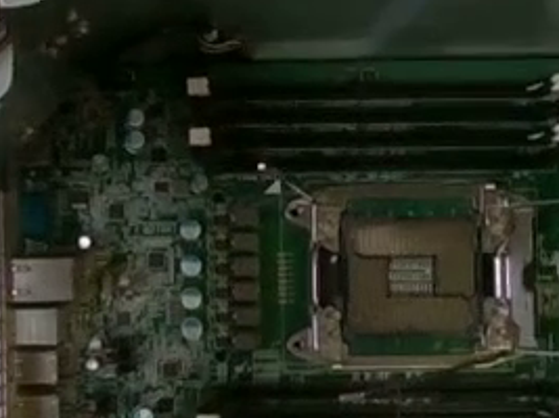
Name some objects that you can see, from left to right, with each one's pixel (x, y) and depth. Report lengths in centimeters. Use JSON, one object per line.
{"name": "metal CPU socket", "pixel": [400, 274], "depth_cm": 34.2}
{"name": "black RAM slot", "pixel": [451, 138], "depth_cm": 34.4}

